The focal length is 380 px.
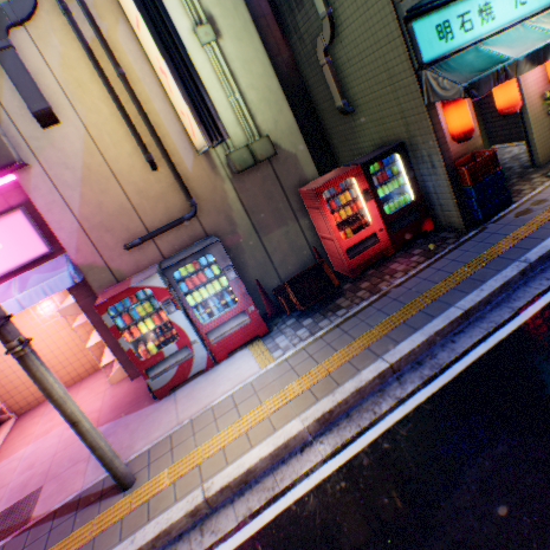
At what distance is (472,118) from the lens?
7679 millimetres

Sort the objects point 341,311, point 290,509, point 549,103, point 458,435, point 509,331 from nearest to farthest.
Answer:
point 458,435
point 290,509
point 509,331
point 341,311
point 549,103

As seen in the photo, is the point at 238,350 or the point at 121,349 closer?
the point at 238,350

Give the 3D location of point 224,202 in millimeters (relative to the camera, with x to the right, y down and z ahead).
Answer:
(-998, -1484, 7670)

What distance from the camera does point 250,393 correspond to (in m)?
6.05

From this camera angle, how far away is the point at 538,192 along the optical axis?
24.2 ft

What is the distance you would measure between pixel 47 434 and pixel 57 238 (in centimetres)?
392

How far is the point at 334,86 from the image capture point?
847 centimetres

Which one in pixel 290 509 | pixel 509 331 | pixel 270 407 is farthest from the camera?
pixel 270 407

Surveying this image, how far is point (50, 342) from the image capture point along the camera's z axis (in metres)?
9.66

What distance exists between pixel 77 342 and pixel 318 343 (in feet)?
21.5

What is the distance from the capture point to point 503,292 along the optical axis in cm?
546

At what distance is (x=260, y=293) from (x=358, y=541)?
505 centimetres

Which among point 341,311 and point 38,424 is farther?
point 38,424

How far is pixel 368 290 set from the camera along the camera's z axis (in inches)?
283

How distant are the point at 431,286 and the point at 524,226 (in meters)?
2.19

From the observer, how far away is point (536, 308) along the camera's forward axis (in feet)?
16.2

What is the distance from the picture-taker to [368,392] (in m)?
5.05

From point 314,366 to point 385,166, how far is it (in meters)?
4.49

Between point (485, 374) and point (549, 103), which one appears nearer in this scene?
point (485, 374)

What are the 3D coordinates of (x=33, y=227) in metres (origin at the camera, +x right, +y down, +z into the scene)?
(-4.33, -0.89, 7.21)

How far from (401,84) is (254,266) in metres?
4.65

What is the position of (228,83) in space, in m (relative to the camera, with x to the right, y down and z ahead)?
(-0.88, -3.74, 7.21)
